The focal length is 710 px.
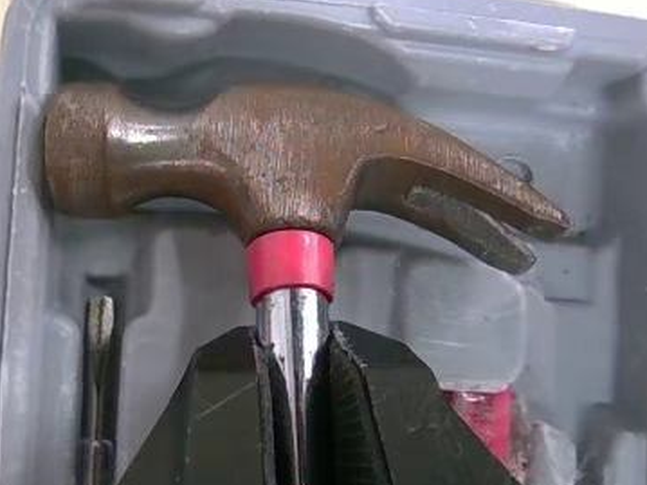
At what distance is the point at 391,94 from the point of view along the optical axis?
130mm

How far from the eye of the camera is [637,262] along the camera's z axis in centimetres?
13.6

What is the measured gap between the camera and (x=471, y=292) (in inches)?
4.89

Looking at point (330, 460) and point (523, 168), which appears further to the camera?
point (523, 168)

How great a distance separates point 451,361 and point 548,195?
4.0 centimetres

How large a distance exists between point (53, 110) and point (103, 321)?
0.032 metres

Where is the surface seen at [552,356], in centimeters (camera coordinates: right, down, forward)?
(4.0, 2.0, 13.2)

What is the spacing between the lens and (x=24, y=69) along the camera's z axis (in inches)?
4.13

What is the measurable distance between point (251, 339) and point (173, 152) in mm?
29

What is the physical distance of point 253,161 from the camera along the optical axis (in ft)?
0.333

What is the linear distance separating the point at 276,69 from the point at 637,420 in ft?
0.287

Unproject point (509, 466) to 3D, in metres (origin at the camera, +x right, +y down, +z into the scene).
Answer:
(0.031, 0.038, 0.123)

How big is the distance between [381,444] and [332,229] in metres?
0.040

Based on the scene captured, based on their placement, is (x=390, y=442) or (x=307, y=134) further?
(x=307, y=134)

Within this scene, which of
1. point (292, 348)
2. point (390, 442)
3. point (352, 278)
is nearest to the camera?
point (390, 442)

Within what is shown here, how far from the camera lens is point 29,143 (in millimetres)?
105

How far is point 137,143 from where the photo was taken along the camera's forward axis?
10.0 centimetres

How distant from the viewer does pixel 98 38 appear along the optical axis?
0.110 m

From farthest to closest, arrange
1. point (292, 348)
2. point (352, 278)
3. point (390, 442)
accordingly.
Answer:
point (352, 278), point (292, 348), point (390, 442)

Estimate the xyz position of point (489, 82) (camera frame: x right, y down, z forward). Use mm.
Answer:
(28, -28, 132)

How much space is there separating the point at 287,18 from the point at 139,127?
0.032 meters

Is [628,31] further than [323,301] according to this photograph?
Yes

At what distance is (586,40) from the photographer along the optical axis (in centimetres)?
13.0
